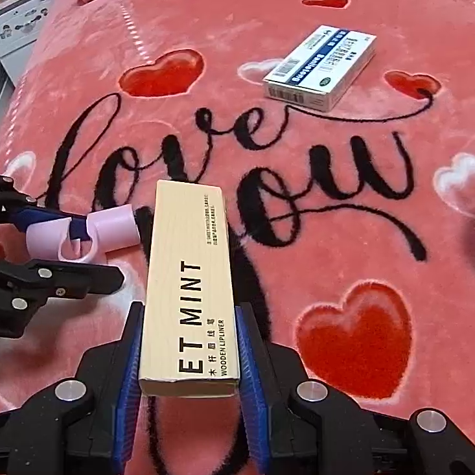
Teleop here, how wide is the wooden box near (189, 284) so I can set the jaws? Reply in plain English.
It measures about 2.6 centimeters.
